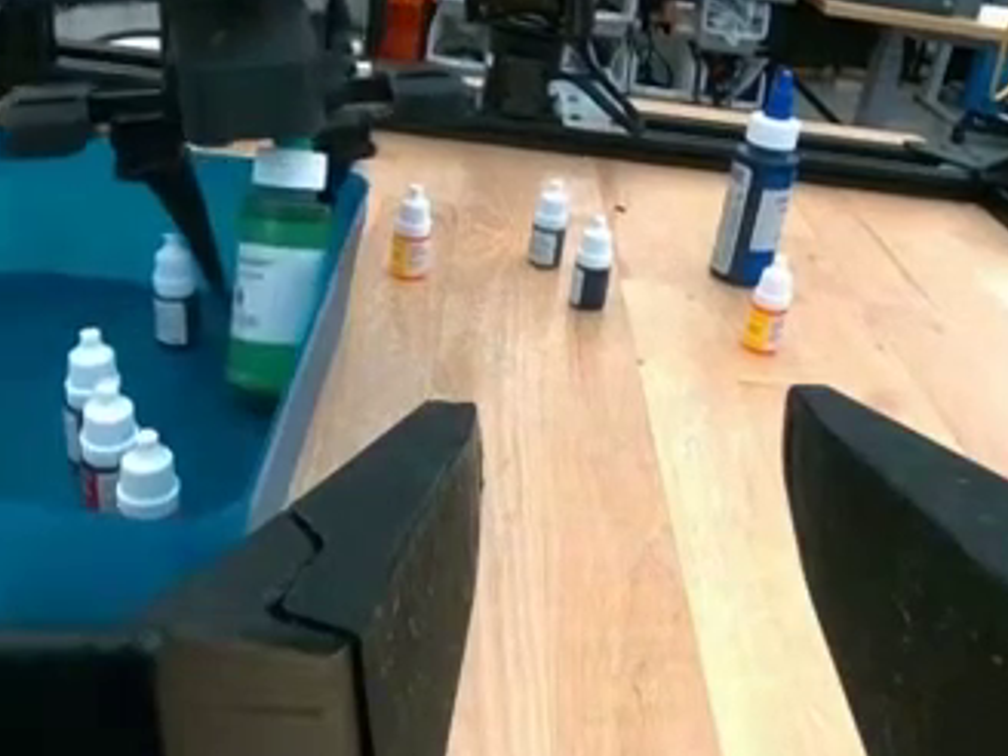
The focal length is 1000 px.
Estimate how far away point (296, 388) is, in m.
0.299
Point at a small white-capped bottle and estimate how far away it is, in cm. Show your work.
Pixel: (176, 290)
Opposite edges: (175, 235), (175, 345)
Apparent size = 345 - 235 = 110 px
Real size ≈ 4.7 cm
Distance = focal length * real size / apparent size = 1000 * 4.7 / 110 = 42.7 cm
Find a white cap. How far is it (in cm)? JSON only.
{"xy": [149, 480], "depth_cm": 27.4}
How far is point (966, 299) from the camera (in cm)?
58.6
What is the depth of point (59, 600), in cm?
23.9
